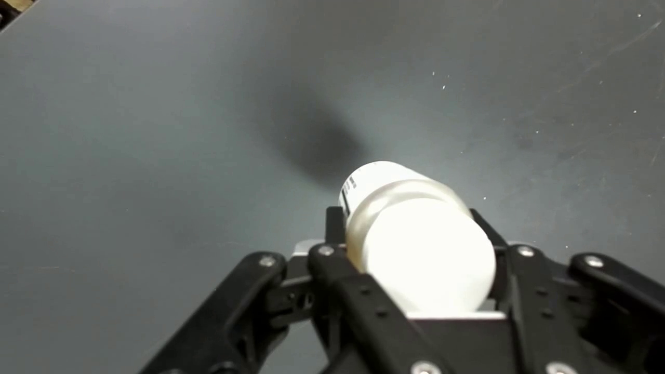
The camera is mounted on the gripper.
[request] How much farther than the spot at (368, 292) is the spot at (124, 228) from the camera?
[reply] 19.3 cm
[request] Range to the spot at (489, 101)?
[reply] 29.3 cm
[request] So how far away from us is the spot at (156, 295) in this picture?
[reply] 30.3 cm
[request] In this image, which is closer: the spot at (90, 242) or the spot at (398, 219)?
[reply] The spot at (398, 219)
[request] Please give distance of the spot at (156, 295) from the spot at (124, 228).
[reply] 5.9 cm
[request] From the spot at (489, 101), how far is the spot at (90, 242)?
[reply] 32.2 cm
[request] How far does the camera sit from the spot at (448, 50)?
[reply] 28.2 cm
